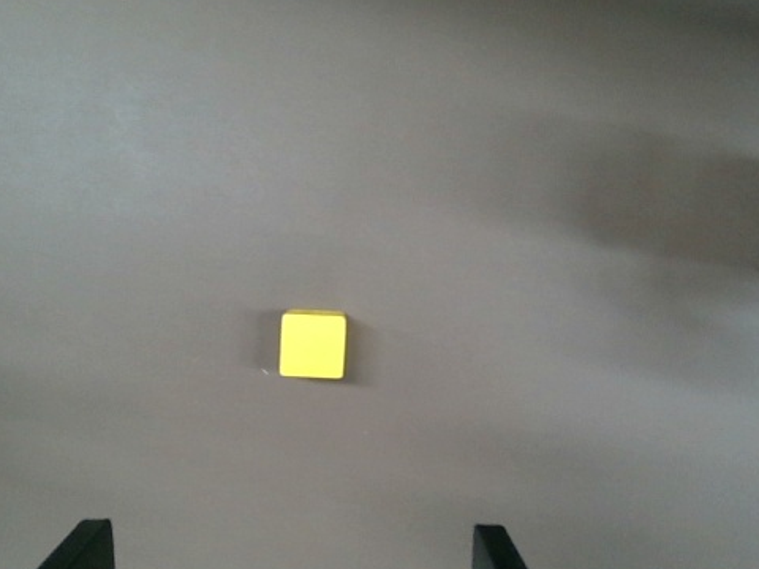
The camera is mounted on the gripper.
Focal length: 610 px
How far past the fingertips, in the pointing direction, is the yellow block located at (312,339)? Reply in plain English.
Projected onto the approach axis, the distance from the fingertips to the yellow block located at (312,339) comes to 12 in.

